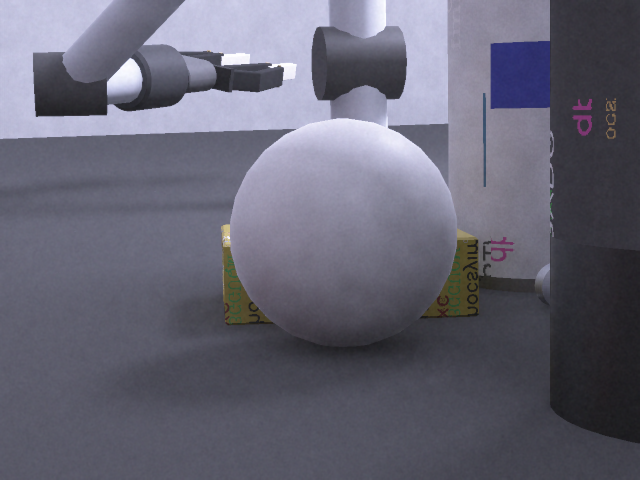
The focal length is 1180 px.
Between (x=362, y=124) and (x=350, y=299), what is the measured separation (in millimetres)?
52

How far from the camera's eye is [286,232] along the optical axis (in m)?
0.317

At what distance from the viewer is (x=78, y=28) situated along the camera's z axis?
3.918m

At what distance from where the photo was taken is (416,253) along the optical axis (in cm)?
32.0

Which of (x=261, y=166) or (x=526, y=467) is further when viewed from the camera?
(x=261, y=166)

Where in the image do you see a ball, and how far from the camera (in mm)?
(343, 232), 313 mm

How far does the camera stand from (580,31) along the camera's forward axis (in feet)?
0.809

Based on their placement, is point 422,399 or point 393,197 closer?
point 422,399

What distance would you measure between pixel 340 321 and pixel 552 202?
0.081 metres

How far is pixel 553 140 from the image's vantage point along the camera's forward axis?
263 mm

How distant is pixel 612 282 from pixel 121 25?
77.3 cm

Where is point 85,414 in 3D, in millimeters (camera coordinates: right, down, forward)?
(-55, 41, 275)

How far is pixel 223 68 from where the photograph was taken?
113.9 centimetres

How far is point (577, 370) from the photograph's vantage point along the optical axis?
255mm

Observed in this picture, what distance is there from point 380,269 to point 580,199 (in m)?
0.079

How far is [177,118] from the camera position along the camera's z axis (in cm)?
423.5

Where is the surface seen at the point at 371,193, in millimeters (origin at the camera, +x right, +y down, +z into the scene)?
(14, -12, 316)

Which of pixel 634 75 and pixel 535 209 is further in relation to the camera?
pixel 535 209
